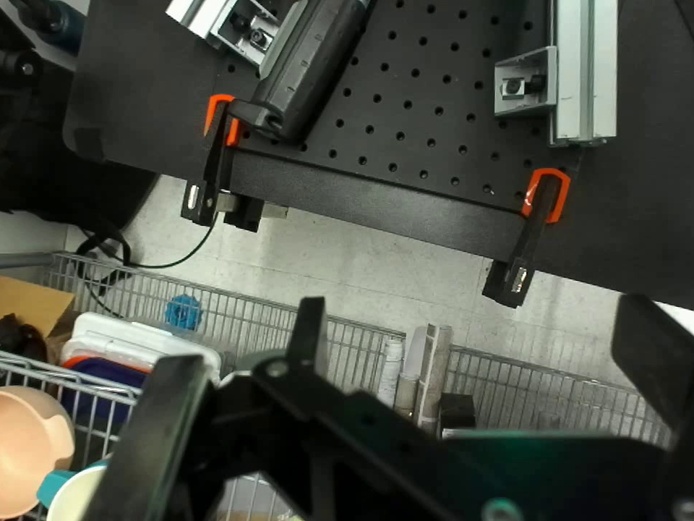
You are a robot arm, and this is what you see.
What is the Euclidean distance between the spot at 528,53 and the spot at 35,145, in meters? Format: JSON
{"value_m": 0.902}
What is the Euclidean distance between the spot at 103,174 and the spot at 350,241, in meters? Format: JSON
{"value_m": 0.533}
What is the Euclidean distance between the spot at 623,491 and the spot at 231,414, in meters? Format: JSON
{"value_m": 0.074}
quick q: the spot at 350,241 under 3m from the cam? Format: JSON
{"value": true}
